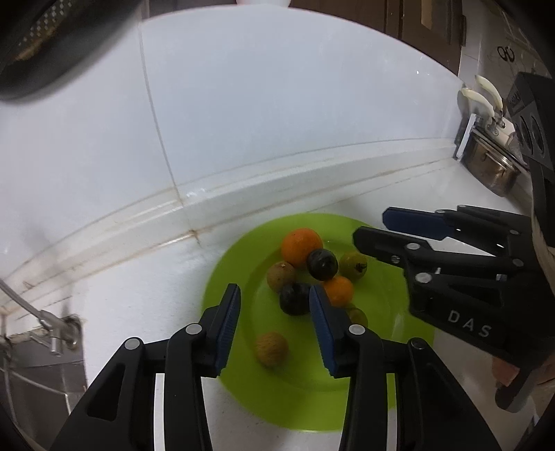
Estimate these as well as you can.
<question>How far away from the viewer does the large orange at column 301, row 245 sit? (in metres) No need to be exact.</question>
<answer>approximately 0.19 metres</answer>
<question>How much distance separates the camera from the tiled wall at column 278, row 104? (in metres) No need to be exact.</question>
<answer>approximately 0.20 metres</answer>
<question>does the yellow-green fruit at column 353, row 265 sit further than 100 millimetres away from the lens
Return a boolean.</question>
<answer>true</answer>
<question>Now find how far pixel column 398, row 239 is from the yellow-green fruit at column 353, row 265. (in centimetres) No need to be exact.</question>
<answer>approximately 8 centimetres</answer>
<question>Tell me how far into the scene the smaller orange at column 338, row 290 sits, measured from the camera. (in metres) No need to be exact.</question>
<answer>approximately 0.17 metres</answer>
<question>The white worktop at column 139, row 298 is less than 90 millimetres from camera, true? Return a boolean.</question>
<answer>false</answer>
